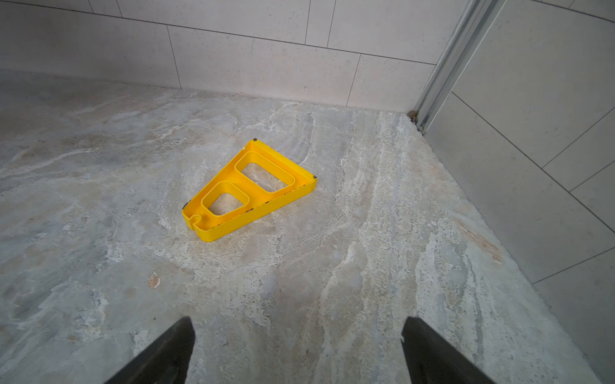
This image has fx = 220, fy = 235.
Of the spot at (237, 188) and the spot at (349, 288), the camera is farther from the spot at (237, 188).
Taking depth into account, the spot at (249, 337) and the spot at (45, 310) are 0.141 m apart.
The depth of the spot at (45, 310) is 0.147 m.
